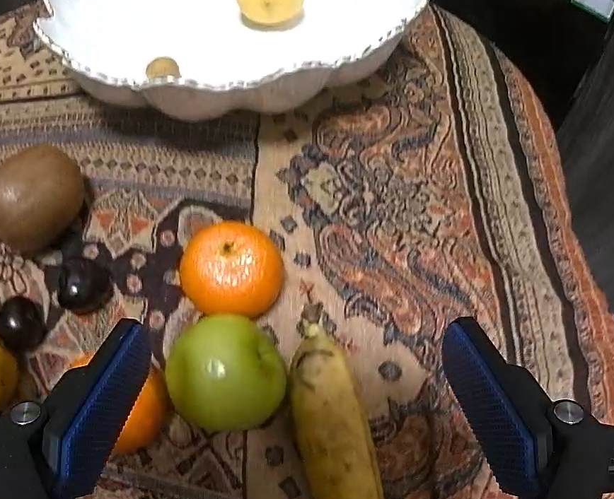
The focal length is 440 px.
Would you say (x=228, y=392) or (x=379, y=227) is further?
(x=379, y=227)

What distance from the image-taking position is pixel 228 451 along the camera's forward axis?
0.18m

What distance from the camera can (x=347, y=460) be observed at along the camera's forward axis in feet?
0.51

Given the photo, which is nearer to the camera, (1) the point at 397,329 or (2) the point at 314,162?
(1) the point at 397,329

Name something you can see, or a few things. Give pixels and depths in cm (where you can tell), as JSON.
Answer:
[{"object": "banana", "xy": [336, 431], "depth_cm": 16.3}, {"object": "patterned orange-brown cloth", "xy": [430, 196], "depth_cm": 24.8}, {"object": "kiwi", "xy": [33, 196], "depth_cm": 19.1}, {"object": "white scalloped bowl", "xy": [218, 90], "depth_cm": 20.2}, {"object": "small brown fruit", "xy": [163, 67]}, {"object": "green apple", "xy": [224, 372], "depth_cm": 15.7}]

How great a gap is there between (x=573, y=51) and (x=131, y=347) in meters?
0.47

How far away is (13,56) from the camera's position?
0.30 metres

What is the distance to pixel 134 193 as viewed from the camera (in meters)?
0.24

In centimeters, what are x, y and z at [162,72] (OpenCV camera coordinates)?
(-9.3, -11.3, 25.3)

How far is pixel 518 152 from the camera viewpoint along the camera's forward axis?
0.27m

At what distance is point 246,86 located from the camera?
0.20 m

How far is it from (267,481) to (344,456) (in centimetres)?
4.0

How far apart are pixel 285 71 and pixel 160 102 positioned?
7.2 cm

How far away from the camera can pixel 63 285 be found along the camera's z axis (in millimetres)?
191

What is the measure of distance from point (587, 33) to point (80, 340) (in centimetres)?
49.0

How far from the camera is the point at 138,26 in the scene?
29.8 centimetres

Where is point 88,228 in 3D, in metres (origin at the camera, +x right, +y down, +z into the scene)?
(-0.125, -0.010, 0.228)
